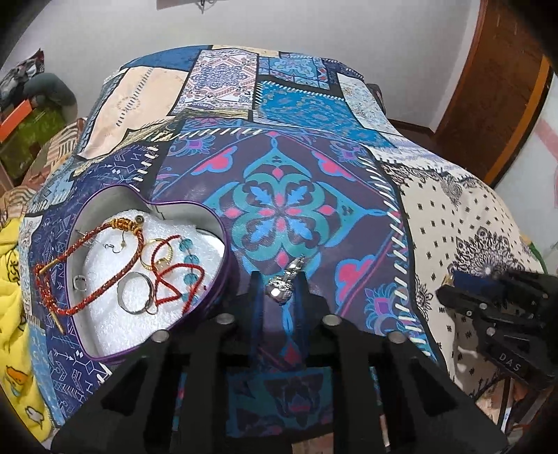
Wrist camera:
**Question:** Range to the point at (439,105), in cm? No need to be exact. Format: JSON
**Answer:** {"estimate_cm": 138}

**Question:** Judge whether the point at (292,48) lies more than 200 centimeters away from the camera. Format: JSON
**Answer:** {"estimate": false}

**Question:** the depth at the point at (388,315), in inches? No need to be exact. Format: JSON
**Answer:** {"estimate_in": 5}

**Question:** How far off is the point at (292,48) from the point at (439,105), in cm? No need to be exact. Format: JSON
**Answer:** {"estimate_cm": 150}

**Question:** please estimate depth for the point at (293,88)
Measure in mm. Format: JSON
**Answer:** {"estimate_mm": 441}

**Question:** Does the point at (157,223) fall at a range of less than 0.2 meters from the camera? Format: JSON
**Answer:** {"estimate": true}

